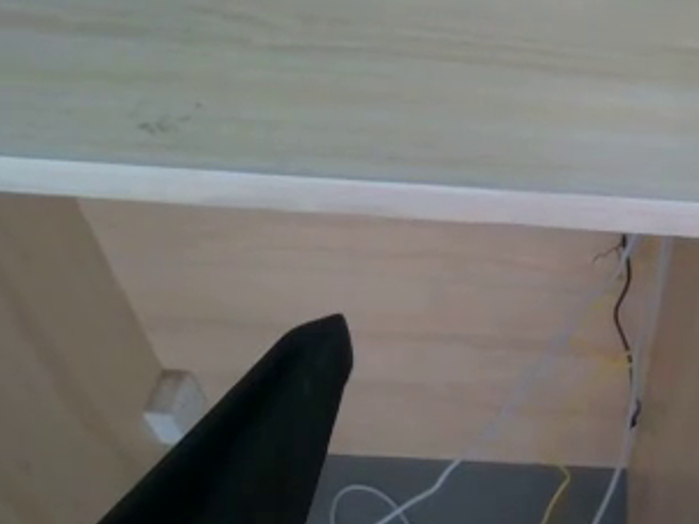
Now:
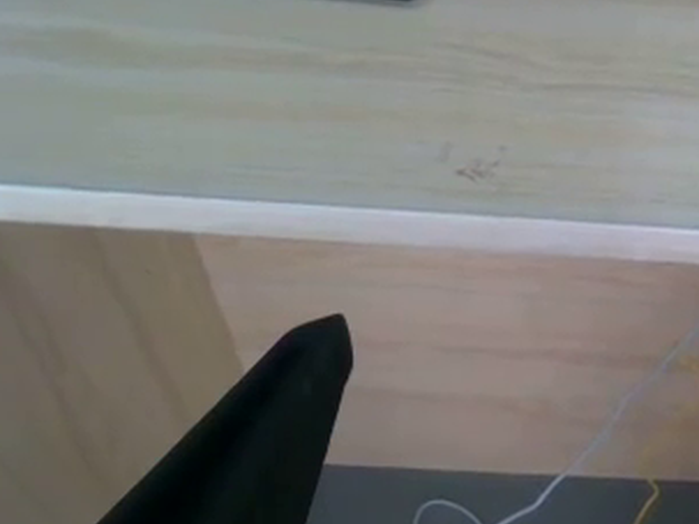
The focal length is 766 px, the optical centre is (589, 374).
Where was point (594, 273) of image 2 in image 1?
[482, 256]
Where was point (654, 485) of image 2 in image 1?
[565, 472]
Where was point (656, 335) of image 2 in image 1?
[552, 319]
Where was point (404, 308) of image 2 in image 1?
[300, 290]
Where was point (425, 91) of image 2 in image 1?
[144, 51]
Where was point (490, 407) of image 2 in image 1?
[399, 391]
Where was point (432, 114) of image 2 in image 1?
[140, 72]
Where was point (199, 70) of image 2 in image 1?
out of view
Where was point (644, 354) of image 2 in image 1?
[544, 338]
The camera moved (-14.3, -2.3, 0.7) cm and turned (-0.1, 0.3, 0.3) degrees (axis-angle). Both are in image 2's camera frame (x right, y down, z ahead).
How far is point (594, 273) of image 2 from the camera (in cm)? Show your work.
Same point in image 1: (482, 256)
Lens distortion: small
Without the rotation = (482, 256) rotated by (0.1, -0.3, -0.3) degrees = (477, 255)
Shift in x = 477 - 594 = -117 px
Pixels from centre = 477 - 589 = -112 px
Depth = (focal length · move right - pixels from centre · move ahead) / shift = (766 · (-14.3) - (-112) · 0.7) / (-117) = (-10953.8 - (-78.4)) / (-117) = -10875.4 / (-117) = 93.0 cm
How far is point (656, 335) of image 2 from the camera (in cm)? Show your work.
Same point in image 1: (552, 319)
Lens distortion: small
Without the rotation = (552, 319) rotated by (0.1, -0.3, -0.3) degrees = (548, 318)
Shift in x = 548 - 656 = -108 px
Pixels from centre = 548 - 589 = -41 px
Depth = (focal length · move right - pixels from centre · move ahead) / shift = (766 · (-14.3) - (-41) · 0.7) / (-108) = (-10953.8 - (-28.7)) / (-108) = -10925.1 / (-108) = 101.2 cm
